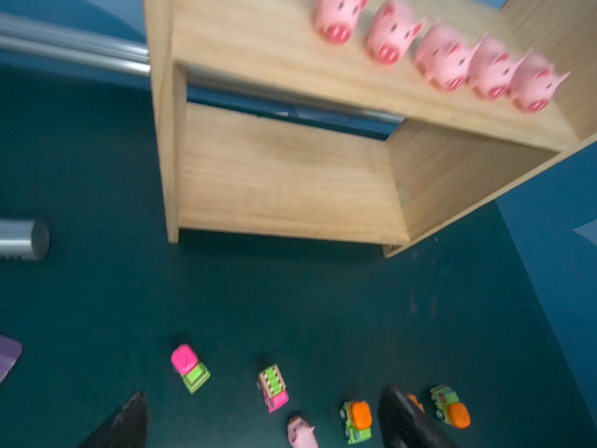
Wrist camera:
(1) How far is the surface at (66, 302) from me, looking through this camera, in cm?
Solution: Estimated at 29.1 cm.
(2) Depth difference? the surface at (416, 133) vs. the surface at (434, 34). (in cm)
Solution: The surface at (416, 133) is farther by 25.0 cm.
(3) Compare the depth of the surface at (322, 25) and the surface at (314, 249); which is closer to the camera?
Solution: The surface at (322, 25) sits closer.
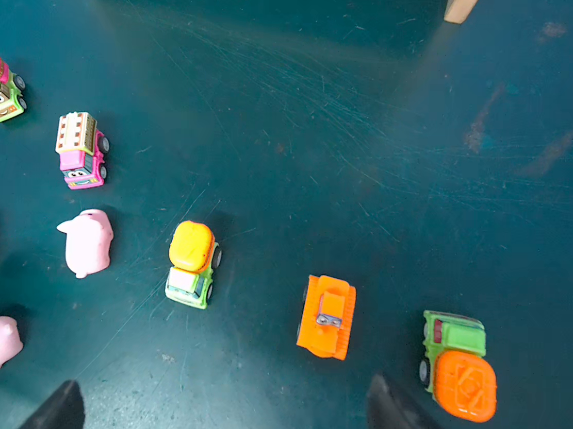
(4) How far is the surface at (469, 416) from me, looking through this camera, in cm?
Solution: Estimated at 19.9 cm.
(5) Compare the depth of the surface at (301, 166) and the surface at (194, 362); which is closer to the camera?
Solution: The surface at (194, 362) sits closer.
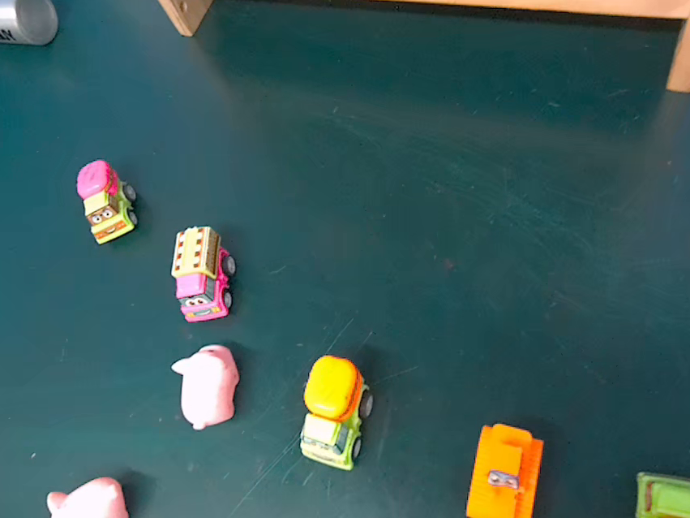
(6) How far is the surface at (67, 513) from me, looking through this camera, in cm?
Solution: Estimated at 29.8 cm.
(7) Compare the depth of the surface at (498, 416) and the surface at (503, 24); which is closer to the camera?
Solution: The surface at (498, 416) sits closer.
